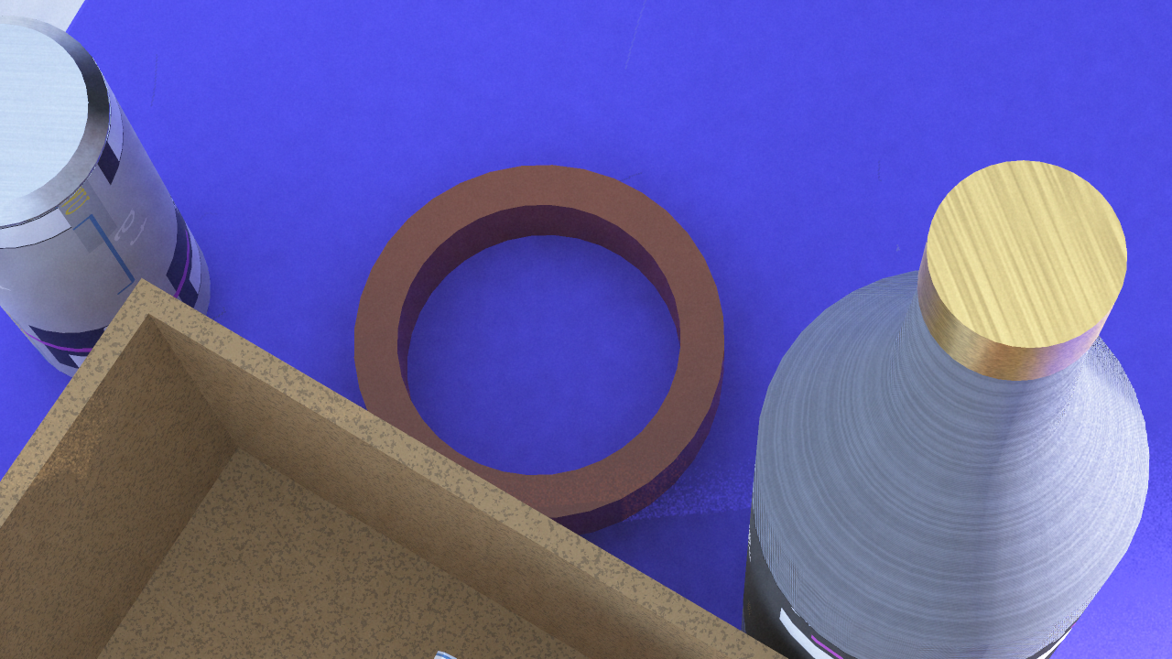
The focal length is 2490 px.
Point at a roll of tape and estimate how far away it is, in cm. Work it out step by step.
Position in the image: (565, 214)
Opposite edges: (393, 236), (711, 423)
Size in pixels = sqrt((711 - 393)^2 + (423 - 236)^2) = 369 px
Physical size: about 10.0 cm
Depth = focal length * physical size / size in pixels = 2490 * 10.0 / 369 = 67.5 cm
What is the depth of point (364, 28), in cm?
72.2
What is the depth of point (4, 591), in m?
0.578
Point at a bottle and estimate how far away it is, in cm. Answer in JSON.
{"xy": [954, 440], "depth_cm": 42.2}
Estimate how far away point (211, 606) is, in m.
0.668
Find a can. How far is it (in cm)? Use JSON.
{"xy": [78, 200], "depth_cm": 57.4}
